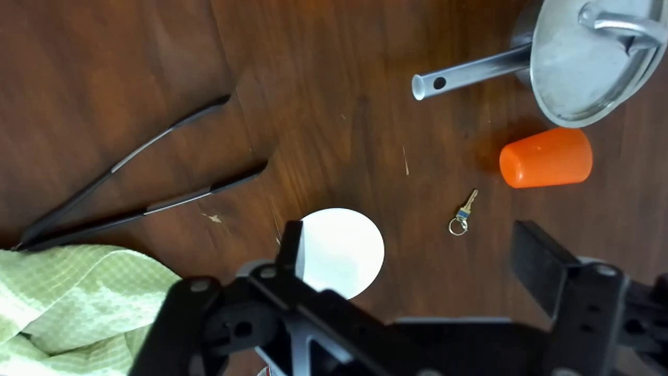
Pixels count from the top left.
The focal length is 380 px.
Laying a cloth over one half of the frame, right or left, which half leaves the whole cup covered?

right

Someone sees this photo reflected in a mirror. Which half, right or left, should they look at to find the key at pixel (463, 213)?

left

